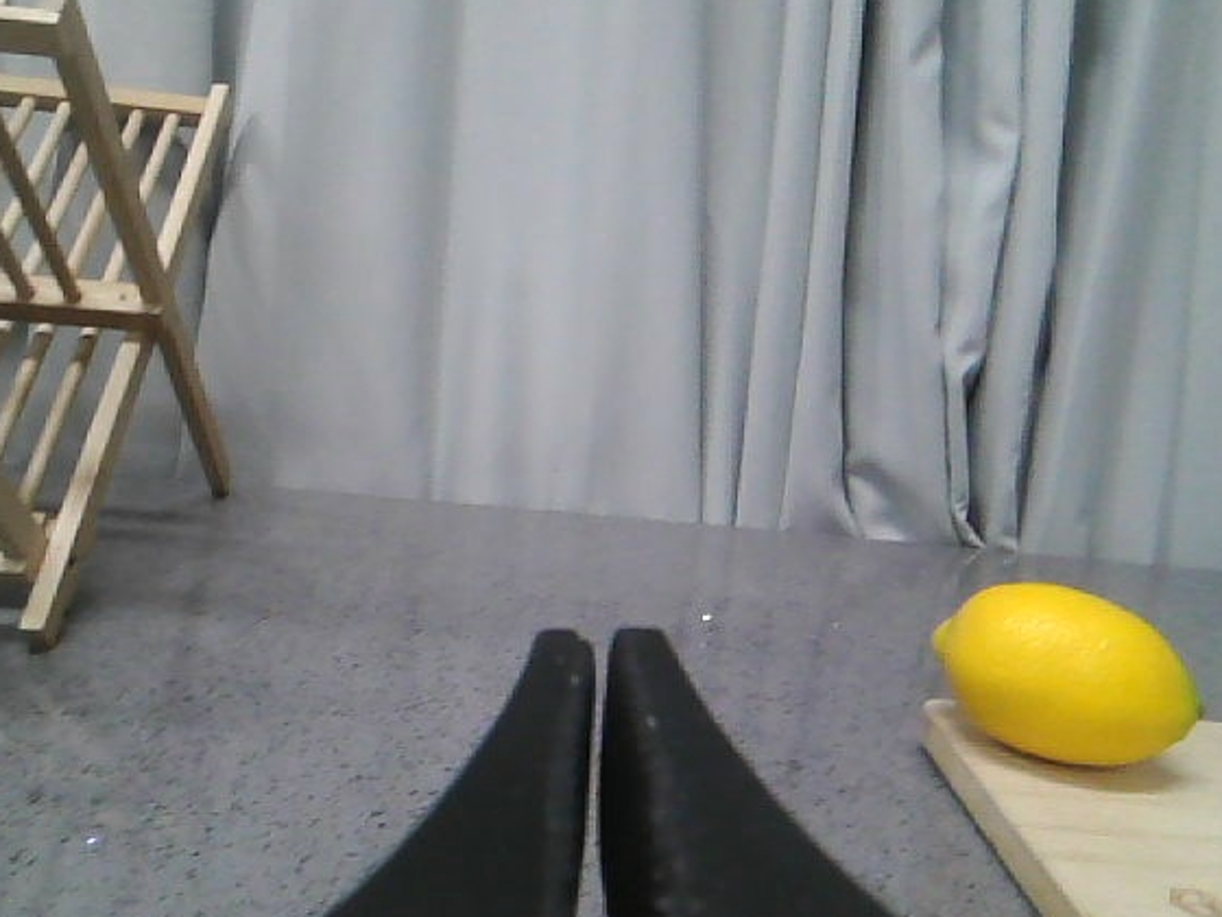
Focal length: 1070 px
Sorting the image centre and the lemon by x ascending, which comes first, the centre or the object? The centre.
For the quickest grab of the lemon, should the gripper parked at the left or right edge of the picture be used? Right.
